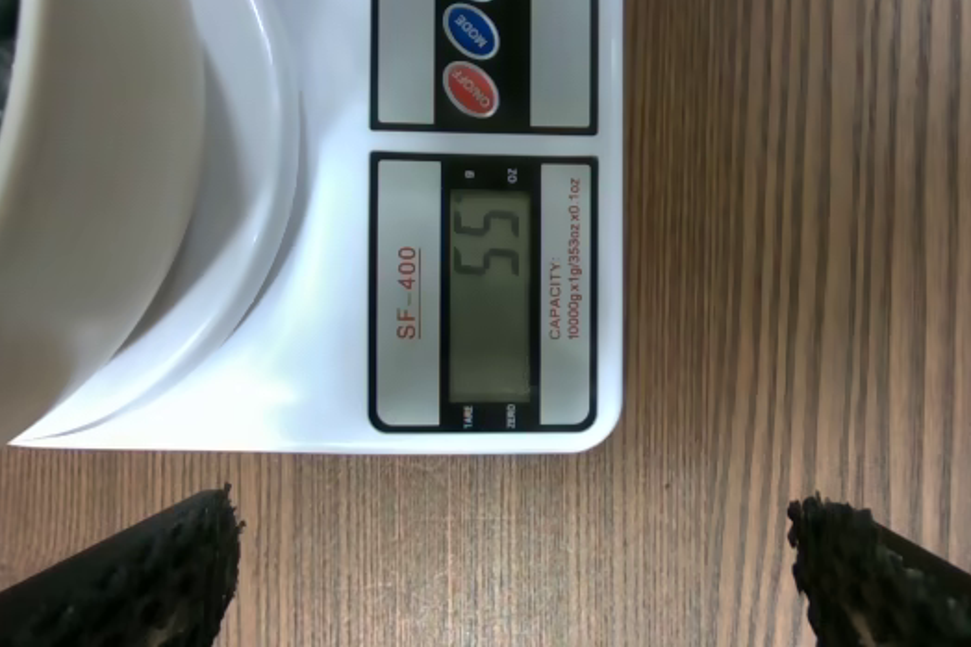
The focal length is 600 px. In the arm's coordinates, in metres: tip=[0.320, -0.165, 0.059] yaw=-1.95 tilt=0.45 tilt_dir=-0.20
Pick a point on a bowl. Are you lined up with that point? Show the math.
Bowl: pixel (65, 221)
Where the gripper would land: (547, 449)
Offset right in the image ≈ -0.058 m
Offset up in the image ≈ 0.046 m
Image right, in the arm's axes = (cos(yaw), sin(yaw)) = (cos(-1.95), sin(-1.95)) = (-0.370, -0.929)
Image up, in the arm's axes = (-sin(yaw), cos(yaw)) = (0.929, -0.370)
Move = offset right × image right + offset up × image up = -0.058 × (-0.370, -0.929) + 0.046 × (0.929, -0.370) = (0.064, 0.037) m
Goal = tip + move = (0.320, -0.165) + (0.064, 0.037) = (0.384, -0.128) m
Distance to move = √(0.064² + 0.037²) = 0.074 m
Lined up (within 0.02 m)? 0.074 ≥ 0.02, so no
